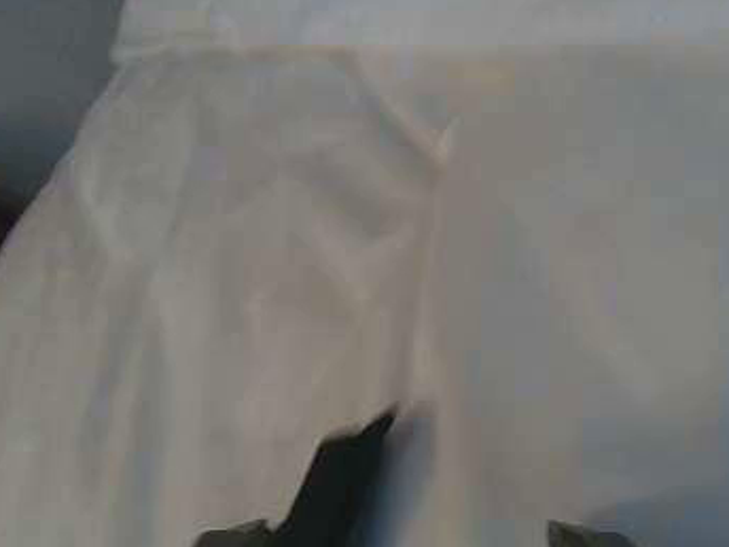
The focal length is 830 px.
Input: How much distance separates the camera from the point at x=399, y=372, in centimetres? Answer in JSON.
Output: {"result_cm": 31.0}
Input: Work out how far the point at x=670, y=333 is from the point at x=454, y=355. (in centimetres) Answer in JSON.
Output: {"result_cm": 7.6}
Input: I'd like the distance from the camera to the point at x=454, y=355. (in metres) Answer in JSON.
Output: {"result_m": 0.282}
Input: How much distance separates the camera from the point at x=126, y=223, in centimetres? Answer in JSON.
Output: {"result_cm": 70.9}
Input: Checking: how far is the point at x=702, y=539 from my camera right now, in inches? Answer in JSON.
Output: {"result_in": 7.7}
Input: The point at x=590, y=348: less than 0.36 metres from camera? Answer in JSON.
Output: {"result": true}
